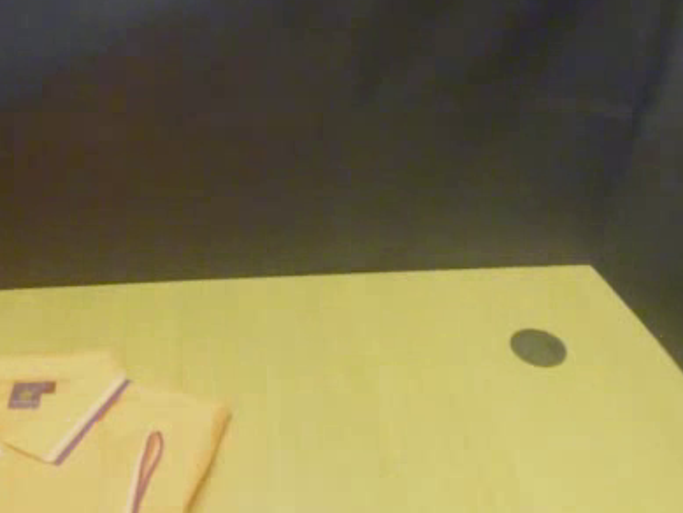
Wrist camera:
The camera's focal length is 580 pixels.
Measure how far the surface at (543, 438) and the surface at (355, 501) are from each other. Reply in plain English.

Around 0.164 m, point to point.

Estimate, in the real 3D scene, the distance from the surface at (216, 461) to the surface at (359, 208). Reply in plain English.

Straight line: 0.318 m.

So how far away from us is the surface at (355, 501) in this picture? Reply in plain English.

Its depth is about 0.350 m.

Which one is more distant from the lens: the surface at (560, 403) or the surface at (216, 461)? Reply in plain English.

That would be the surface at (560, 403).

